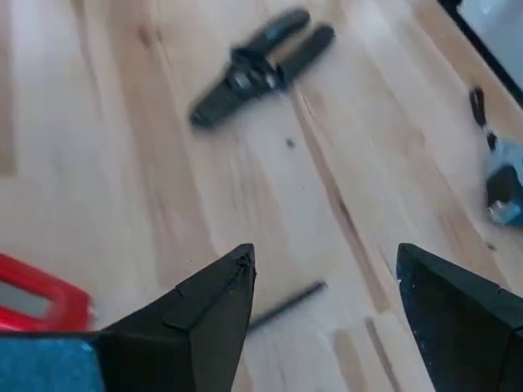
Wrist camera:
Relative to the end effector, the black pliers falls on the left.
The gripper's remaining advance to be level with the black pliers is 16.6 centimetres.
